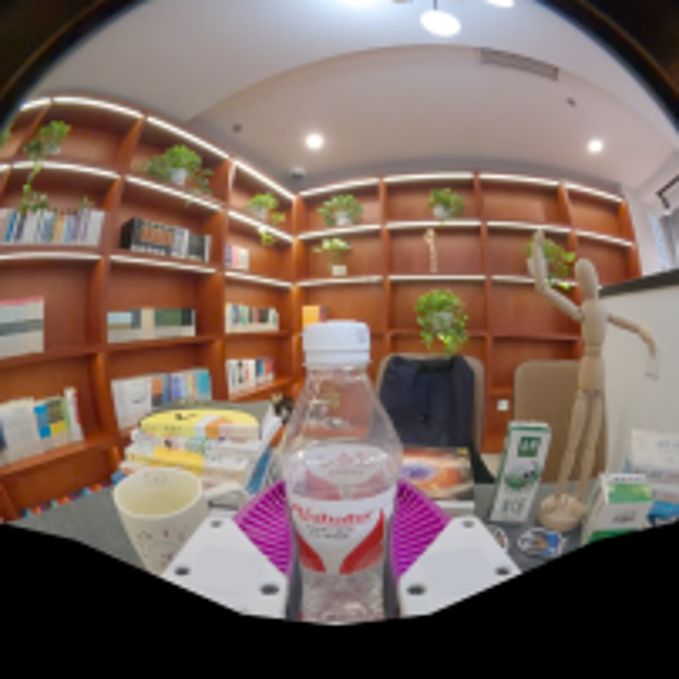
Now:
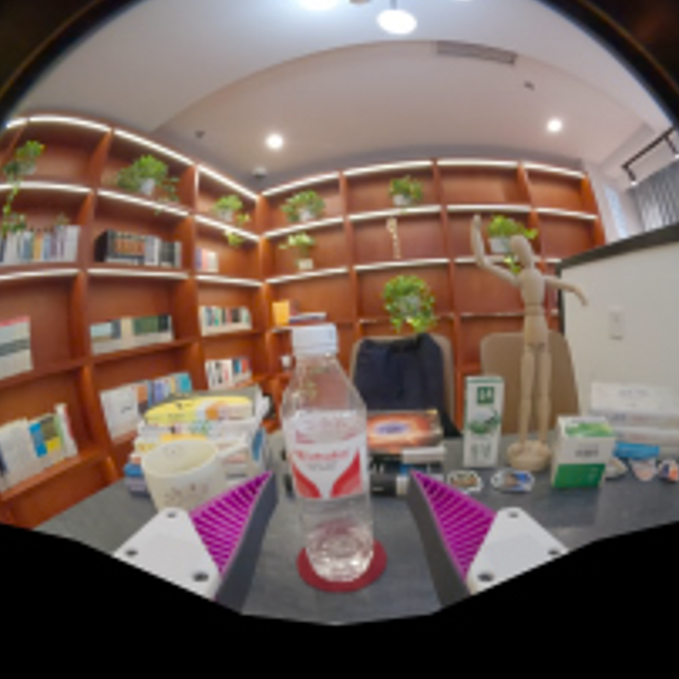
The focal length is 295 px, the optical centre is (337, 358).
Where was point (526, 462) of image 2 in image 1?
[558, 521]
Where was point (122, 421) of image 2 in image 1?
[134, 412]
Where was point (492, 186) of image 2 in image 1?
[533, 204]
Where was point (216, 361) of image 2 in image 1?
[239, 360]
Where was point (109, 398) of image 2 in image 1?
[121, 387]
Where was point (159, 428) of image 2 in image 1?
[154, 439]
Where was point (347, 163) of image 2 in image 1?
[388, 169]
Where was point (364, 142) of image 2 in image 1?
[406, 149]
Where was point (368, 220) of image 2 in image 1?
[405, 229]
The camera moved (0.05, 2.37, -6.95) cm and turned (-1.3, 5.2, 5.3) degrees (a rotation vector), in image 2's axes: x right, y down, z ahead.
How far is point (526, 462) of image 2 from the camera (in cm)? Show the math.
In image 1: (558, 521)
Lens distortion: too large to triangulate
Depth: about 33.4 cm
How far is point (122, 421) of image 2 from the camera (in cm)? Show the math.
In image 1: (134, 412)
Lens distortion: too large to triangulate
Depth: about 121.4 cm
